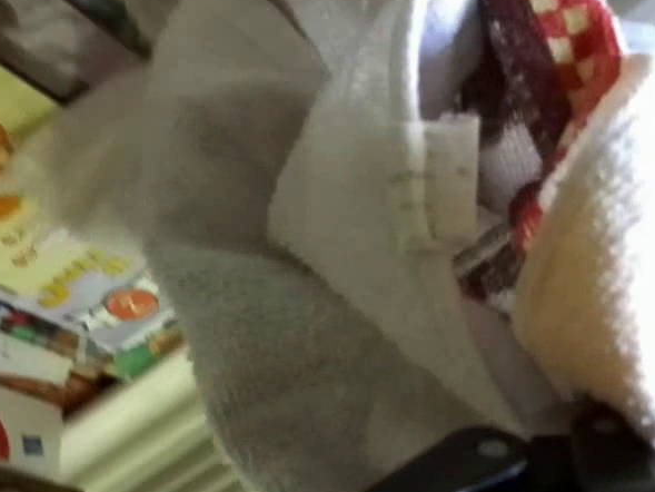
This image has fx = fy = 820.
camera depth of pixel [19, 354] - 19.2 in
depth of pixel [25, 91] - 14.6 in
Euclidean distance pixel [67, 342] to pixel [623, 463] - 16.7 in
far object pixel [65, 134] vs pixel [67, 342] - pixel [67, 342]
pixel [91, 254] camera distance - 17.3 in
line length pixel [65, 134] to pixel [25, 91] - 0.9 in
camera depth of pixel [623, 463] - 4.3 in
